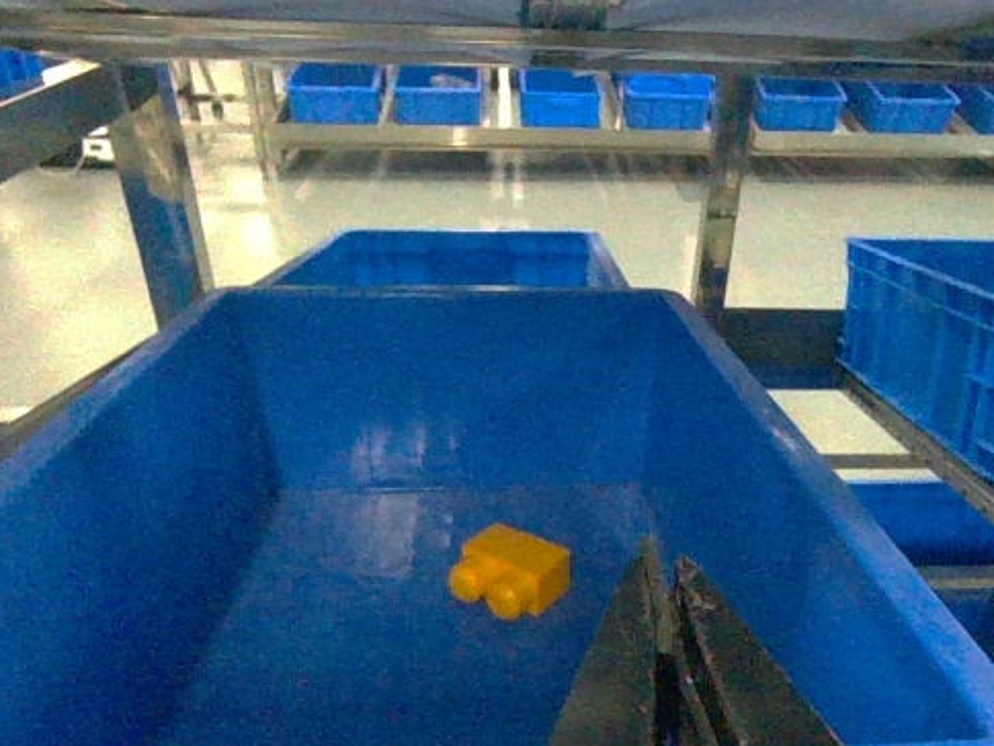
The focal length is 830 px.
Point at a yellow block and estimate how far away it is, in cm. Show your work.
Position in the image: (511, 566)
Edges: (464, 556), (562, 593)
Size in the image = √((562 - 464)² + (593 - 556)²) = 105 px
True size ≈ 6.8 cm
Depth = focal length × true size / size in the image = 830 × 6.8 / 105 = 53.8 cm
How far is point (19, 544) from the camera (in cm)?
32.6
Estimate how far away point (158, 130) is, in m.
0.908
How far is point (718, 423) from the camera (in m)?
0.478
